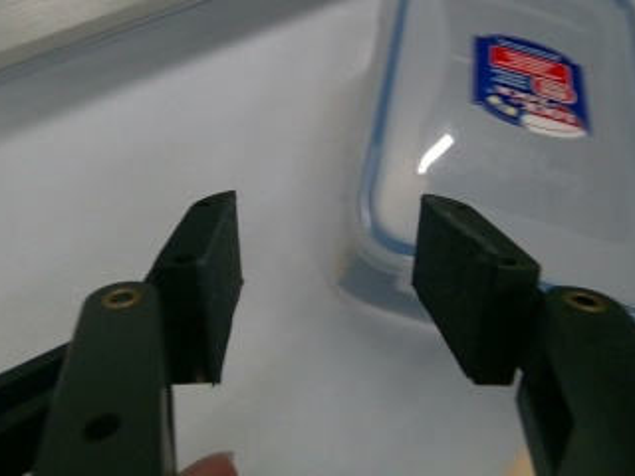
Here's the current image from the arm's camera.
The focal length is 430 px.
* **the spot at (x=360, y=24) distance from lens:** 28.3 centimeters
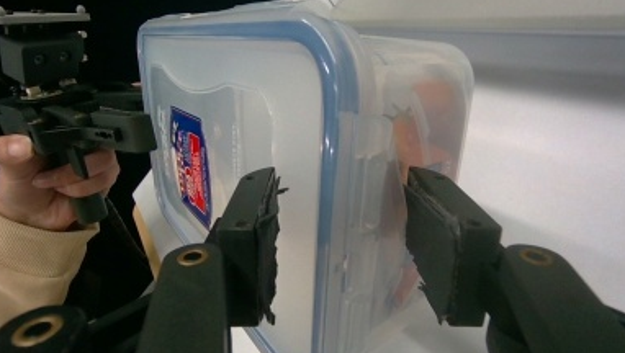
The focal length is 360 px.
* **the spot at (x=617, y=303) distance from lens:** 12.9 centimeters
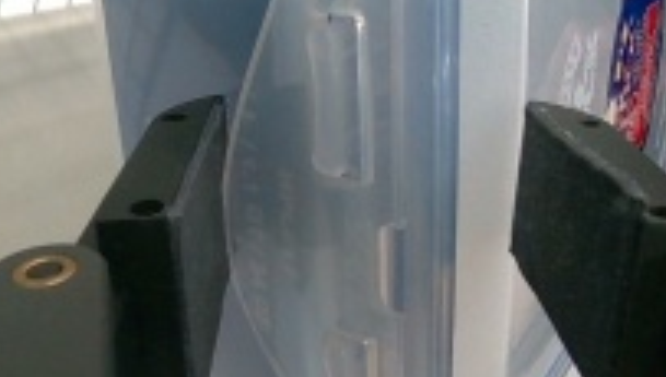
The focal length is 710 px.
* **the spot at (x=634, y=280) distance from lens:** 8.2 centimeters
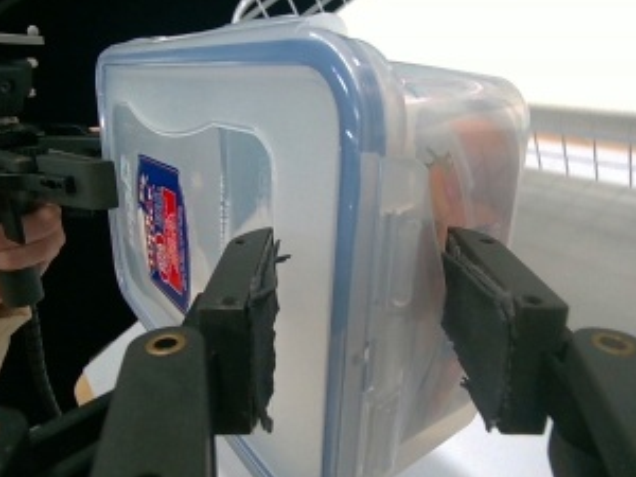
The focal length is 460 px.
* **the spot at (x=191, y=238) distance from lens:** 18.7 centimeters
